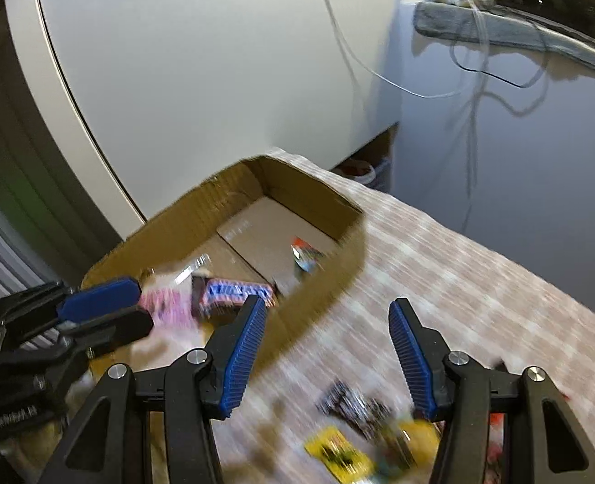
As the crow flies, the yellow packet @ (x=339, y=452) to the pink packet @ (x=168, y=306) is 16.9 centimetres.
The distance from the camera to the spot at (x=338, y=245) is 19.5 centimetres.
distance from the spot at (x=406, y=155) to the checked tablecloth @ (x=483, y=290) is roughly 59.7 centimetres
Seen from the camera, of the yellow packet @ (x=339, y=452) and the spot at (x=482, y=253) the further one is the spot at (x=482, y=253).
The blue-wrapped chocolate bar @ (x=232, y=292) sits 21.2 centimetres from the camera.
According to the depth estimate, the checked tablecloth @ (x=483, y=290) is 20.9 centimetres from the camera.
